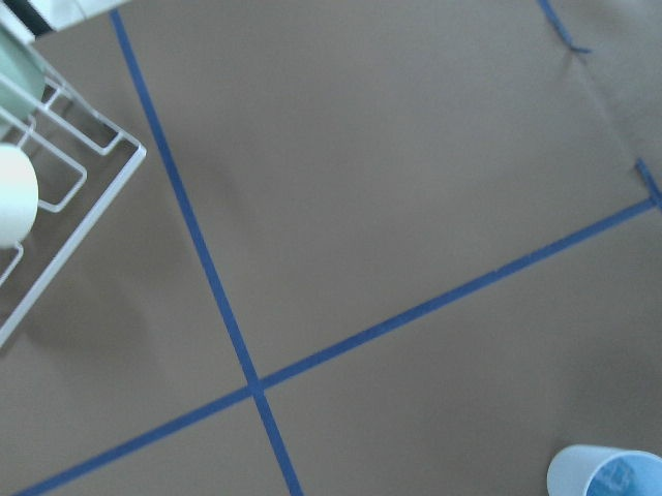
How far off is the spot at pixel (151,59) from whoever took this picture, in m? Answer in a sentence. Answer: The depth of the spot at pixel (151,59) is 0.476 meters.
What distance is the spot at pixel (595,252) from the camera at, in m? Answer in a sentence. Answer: The depth of the spot at pixel (595,252) is 0.431 meters.
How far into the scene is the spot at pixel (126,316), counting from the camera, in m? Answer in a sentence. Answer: The depth of the spot at pixel (126,316) is 0.425 meters.
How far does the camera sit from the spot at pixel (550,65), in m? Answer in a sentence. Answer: The camera is separated from the spot at pixel (550,65) by 0.470 meters.
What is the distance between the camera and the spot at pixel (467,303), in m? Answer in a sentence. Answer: The spot at pixel (467,303) has a depth from the camera of 0.424 meters.
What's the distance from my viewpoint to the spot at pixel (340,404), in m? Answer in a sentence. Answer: The camera depth at the spot at pixel (340,404) is 0.408 meters.
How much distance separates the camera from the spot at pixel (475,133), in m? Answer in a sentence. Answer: The distance from the camera to the spot at pixel (475,133) is 0.456 meters.
